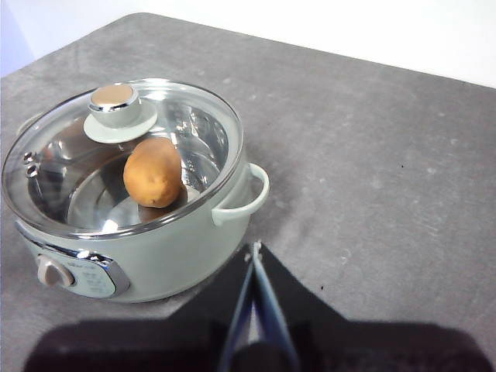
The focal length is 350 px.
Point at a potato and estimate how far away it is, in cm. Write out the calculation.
Pixel: (153, 171)
Edges: (149, 138), (155, 207)
Span in the image = √((155 − 149)² + (207 − 138)²) = 69 px
Physical span ≈ 8.3 cm
Distance from the camera = focal length × physical span / span in the image = 350 × 8.3 / 69 = 42.1 cm
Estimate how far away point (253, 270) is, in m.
0.111
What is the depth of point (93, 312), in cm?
38.1
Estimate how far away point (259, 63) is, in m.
0.746
